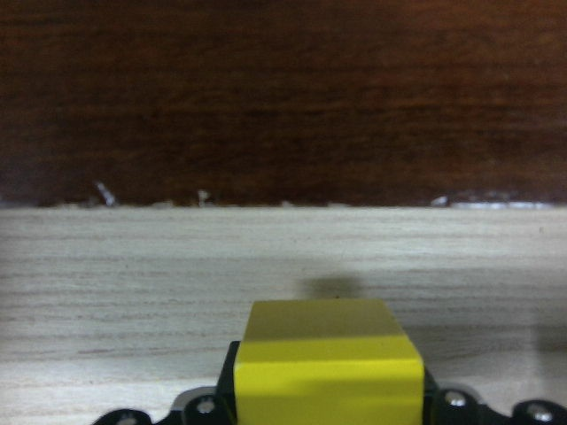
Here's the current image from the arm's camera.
| pixel [468, 175] depth value | 91 millimeters. |
| pixel [523, 108] depth value | 92 millimeters. |
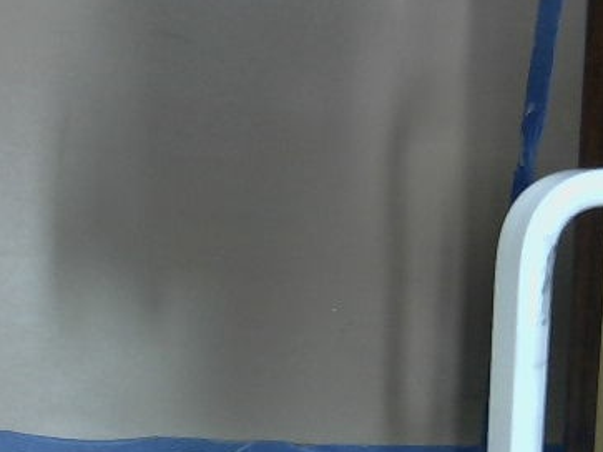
| pixel [57, 221] depth value | 282 millimeters. |
| pixel [12, 98] depth value | 276 millimeters. |
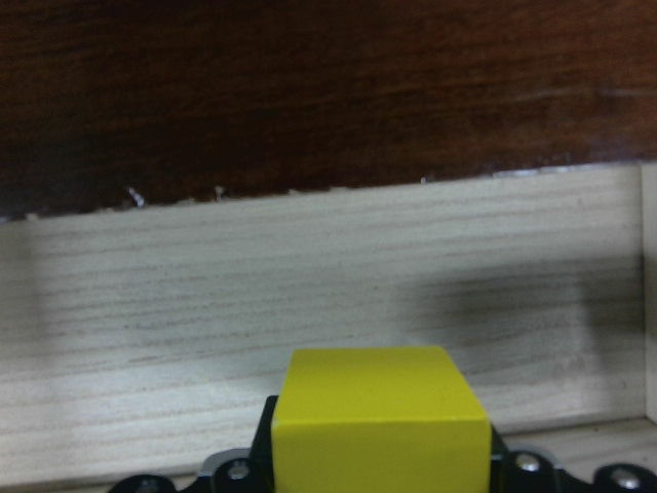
| pixel [58, 123] depth value | 114 millimeters. |
| pixel [273, 334] depth value | 210 millimeters. |
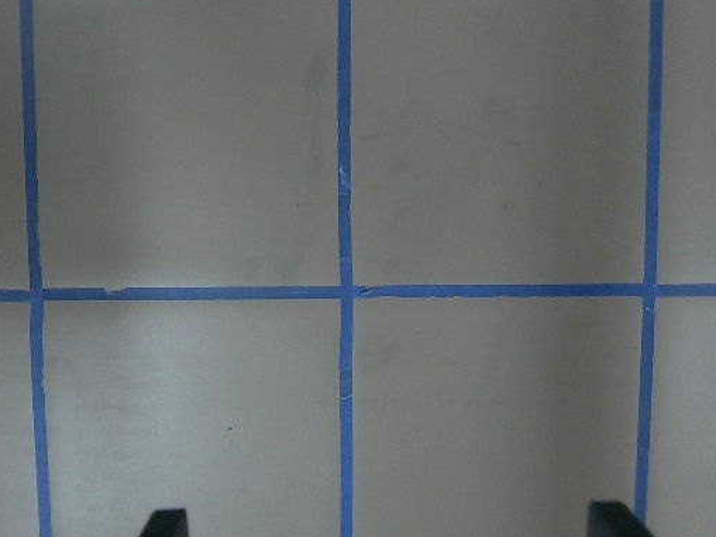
| pixel [37, 110] depth value | 499 millimeters. |
| pixel [344, 365] depth value | 519 millimeters. |
